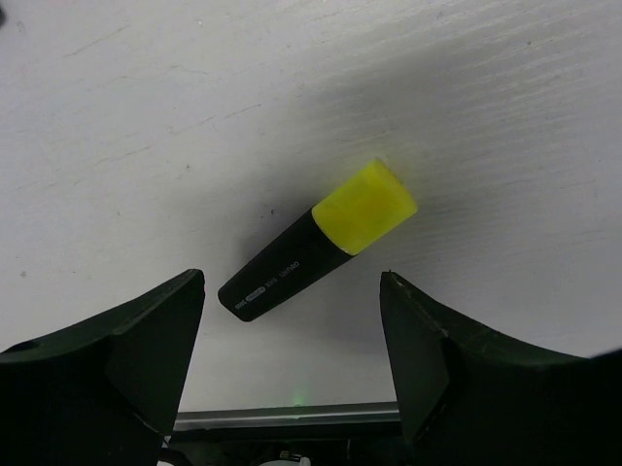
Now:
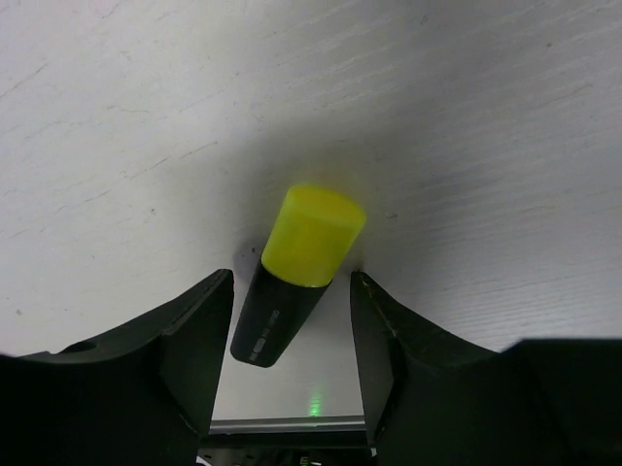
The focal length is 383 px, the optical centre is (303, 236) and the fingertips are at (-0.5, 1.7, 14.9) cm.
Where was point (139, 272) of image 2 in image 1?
[158, 231]
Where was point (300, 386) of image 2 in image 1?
[283, 376]
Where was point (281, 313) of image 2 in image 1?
[299, 266]
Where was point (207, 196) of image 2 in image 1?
[240, 155]
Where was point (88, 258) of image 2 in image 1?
[113, 215]
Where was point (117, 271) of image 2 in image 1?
[137, 229]
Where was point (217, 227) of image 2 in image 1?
[242, 187]
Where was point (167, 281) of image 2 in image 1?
[183, 242]
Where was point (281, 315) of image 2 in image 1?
[297, 269]
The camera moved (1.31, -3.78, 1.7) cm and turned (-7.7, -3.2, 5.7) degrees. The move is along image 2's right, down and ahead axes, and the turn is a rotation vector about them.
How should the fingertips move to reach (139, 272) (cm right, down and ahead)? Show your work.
In image 1: (158, 231)
Lens distortion: small
With the camera's turn undone = (158, 231) rotated by (7.7, 3.2, -5.7) degrees = (179, 193)
Shift in y = 193 − 272 = -79 px
Pixels from centre = 193 − 236 = -43 px
Depth = (focal length × move down − pixels from centre × move ahead) ÷ shift = (383 × (-3.78) − (-43) × 1.7) ÷ (-79) = (-1447.74 − (-73.1)) ÷ (-79) = -1374.64 ÷ (-79) = 17.4 cm
Right of the camera = (x − centre x) × depth ÷ focal length = (139 − 303) × 17.4 ÷ 383 = -7.5 cm
Down from the camera = (y − centre y) × depth ÷ focal length = (272 − 236) × 17.4 ÷ 383 = 1.6 cm
Offset = (right, down, depth) − fingertips = (-7.5, 1.6, 17.4) − (-0.5, 1.7, 14.9) = (-7.0, -0.1, 2.5) cm
Between the fingers? no
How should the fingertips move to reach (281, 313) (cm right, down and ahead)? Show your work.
In image 1: (299, 266)
Lens distortion: small
With the camera's turn undone = (299, 266) rotated by (7.7, 3.2, -5.7) degrees = (321, 214)
Shift in y = 214 − 313 = -99 px
Pixels from centre = 214 − 236 = -22 px
Depth = (focal length × move down − pixels from centre × move ahead) ÷ shift = (383 × (-3.78) − (-22) × 1.7) ÷ (-99) = (-1447.74 − (-37.4)) ÷ (-99) = -1410.34 ÷ (-99) = 14.2 cm
Right of the camera = (x − centre x) × depth ÷ focal length = (281 − 303) × 14.2 ÷ 383 = -0.8 cm
Down from the camera = (y − centre y) × depth ÷ focal length = (313 − 236) × 14.2 ÷ 383 = 2.9 cm
Offset = (right, down, depth) − fingertips = (-0.8, 2.9, 14.2) − (-0.5, 1.7, 14.9) = (-0.3, 1.2, -0.7) cm
Between the fingers? yes
